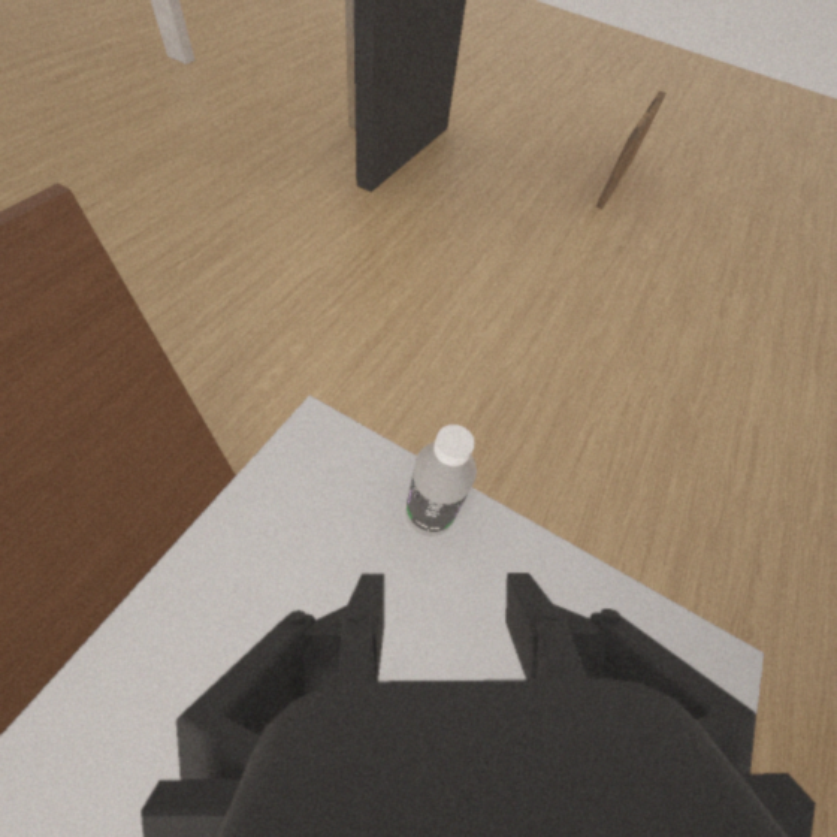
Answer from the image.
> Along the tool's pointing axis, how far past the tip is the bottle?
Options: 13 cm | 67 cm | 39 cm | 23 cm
23 cm
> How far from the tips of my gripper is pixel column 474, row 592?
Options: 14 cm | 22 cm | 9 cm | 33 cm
33 cm
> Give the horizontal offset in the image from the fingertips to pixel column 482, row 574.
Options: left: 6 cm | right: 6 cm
right: 6 cm
